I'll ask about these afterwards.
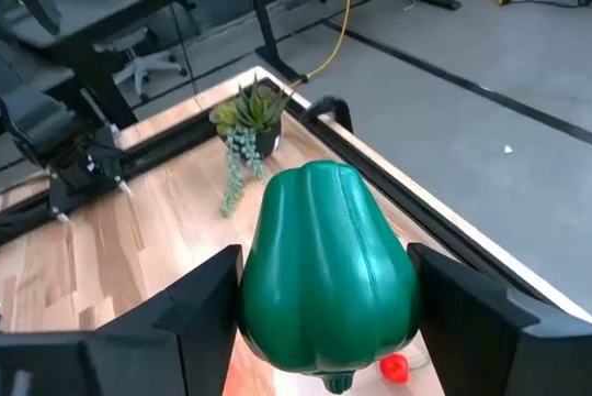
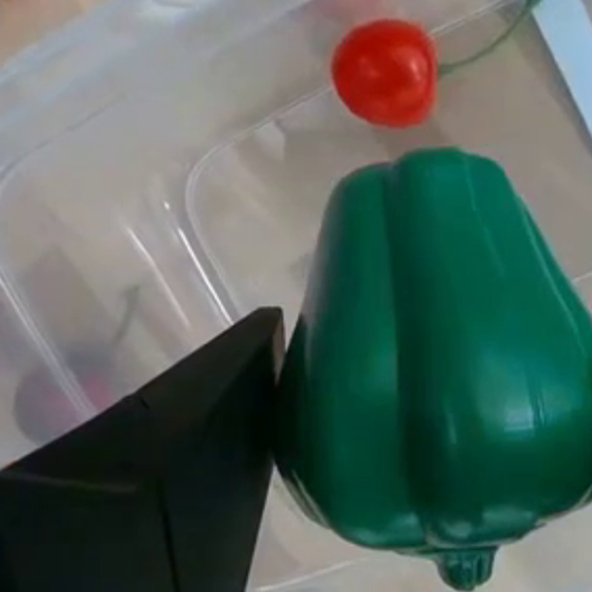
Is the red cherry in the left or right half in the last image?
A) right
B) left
A) right
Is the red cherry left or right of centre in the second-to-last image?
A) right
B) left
A) right
